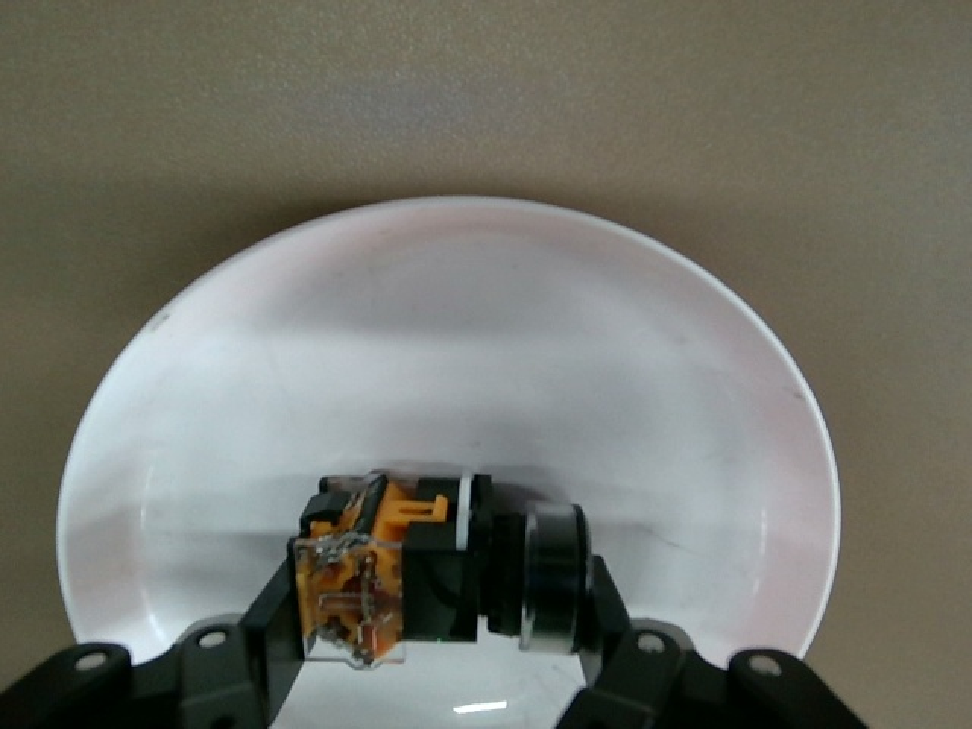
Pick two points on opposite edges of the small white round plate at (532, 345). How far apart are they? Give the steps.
Actual size ~ 16.4 cm
Edge pixels: (80, 427), (825, 431)
Apparent size = sqrt((825 - 80)**2 + (431 - 427)**2) = 745 px
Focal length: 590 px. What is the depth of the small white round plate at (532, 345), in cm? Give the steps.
Distance = focal length * actual size / apparent size = 590 * 16.4 / 745 = 13.0 cm
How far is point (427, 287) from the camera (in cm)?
13.0
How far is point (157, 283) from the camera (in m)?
0.131
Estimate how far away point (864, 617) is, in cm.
17.7
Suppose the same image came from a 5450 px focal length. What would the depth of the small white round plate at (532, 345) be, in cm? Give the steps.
Distance = focal length * actual size / apparent size = 5450 * 16.4 / 745 = 120.0 cm
